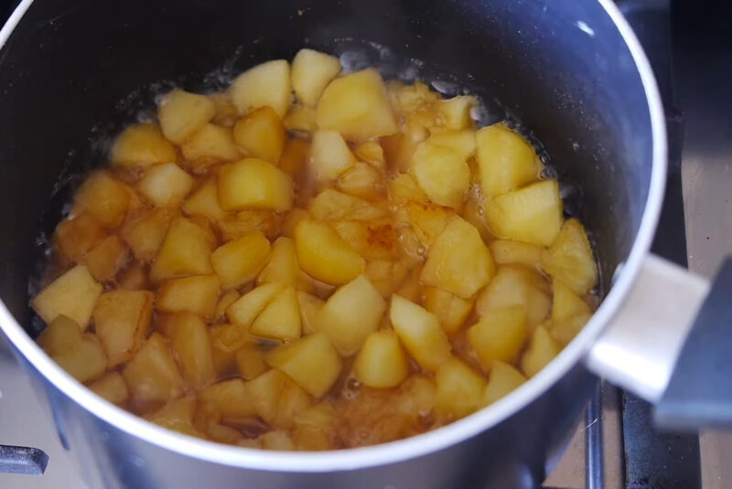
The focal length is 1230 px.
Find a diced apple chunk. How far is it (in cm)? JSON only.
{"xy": [357, 107], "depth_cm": 39.4}
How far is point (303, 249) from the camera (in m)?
0.364
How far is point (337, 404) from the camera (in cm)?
34.3
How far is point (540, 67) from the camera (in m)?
0.376
